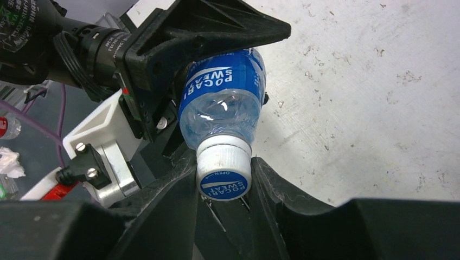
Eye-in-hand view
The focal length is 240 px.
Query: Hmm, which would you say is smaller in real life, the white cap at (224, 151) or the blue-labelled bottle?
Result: white cap
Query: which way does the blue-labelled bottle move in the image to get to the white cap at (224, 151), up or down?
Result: down
